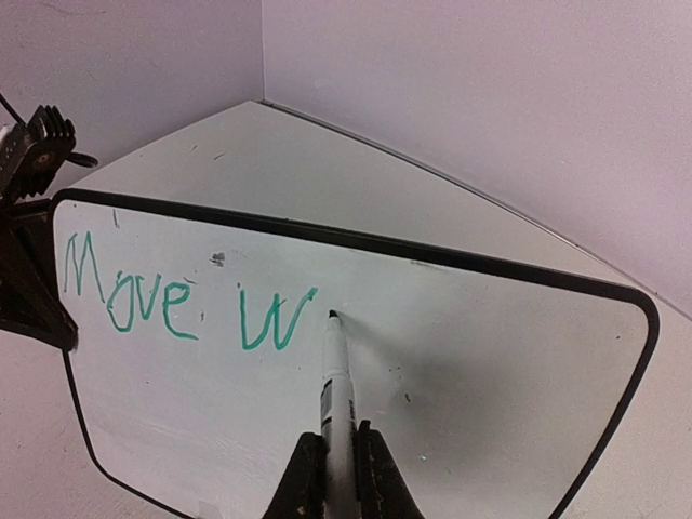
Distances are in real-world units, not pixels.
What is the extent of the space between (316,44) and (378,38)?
0.147 m

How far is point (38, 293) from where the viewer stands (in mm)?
162

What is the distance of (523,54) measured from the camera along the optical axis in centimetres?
39.5

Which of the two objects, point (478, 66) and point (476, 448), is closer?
point (476, 448)

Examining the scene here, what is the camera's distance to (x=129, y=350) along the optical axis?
164mm

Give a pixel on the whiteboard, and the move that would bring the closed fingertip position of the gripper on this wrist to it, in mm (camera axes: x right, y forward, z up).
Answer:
[487, 358], offset (54, 35, 15)

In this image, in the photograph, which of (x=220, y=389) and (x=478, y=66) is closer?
(x=220, y=389)

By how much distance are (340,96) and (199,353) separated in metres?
0.612

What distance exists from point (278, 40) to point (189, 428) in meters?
0.744

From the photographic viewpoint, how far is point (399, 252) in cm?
12.8

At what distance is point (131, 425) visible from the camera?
7.02 inches

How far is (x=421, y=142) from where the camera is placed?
1.931 ft

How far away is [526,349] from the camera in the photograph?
12.5cm

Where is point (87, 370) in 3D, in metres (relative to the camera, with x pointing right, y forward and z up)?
(-0.145, 0.176, -0.063)

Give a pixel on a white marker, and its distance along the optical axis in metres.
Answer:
[336, 378], 0.104 metres

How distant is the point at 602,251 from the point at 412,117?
36.6cm

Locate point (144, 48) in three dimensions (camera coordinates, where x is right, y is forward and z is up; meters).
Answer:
(-0.336, 0.516, 0.369)

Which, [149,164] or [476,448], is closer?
[476,448]

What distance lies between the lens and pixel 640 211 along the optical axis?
1.255 feet
